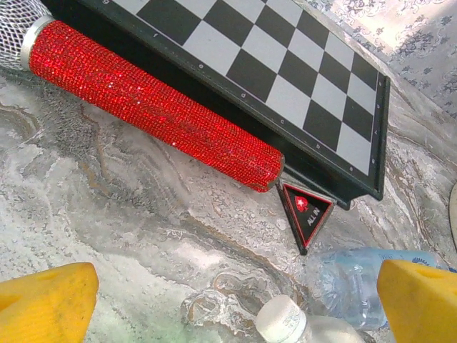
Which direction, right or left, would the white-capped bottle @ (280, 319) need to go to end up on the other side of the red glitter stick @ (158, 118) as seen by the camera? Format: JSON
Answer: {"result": "left"}
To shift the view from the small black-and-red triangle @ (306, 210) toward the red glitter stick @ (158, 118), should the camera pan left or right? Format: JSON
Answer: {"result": "left"}
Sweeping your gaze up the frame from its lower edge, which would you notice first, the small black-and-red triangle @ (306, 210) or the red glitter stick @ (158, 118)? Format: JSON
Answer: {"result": "the small black-and-red triangle"}
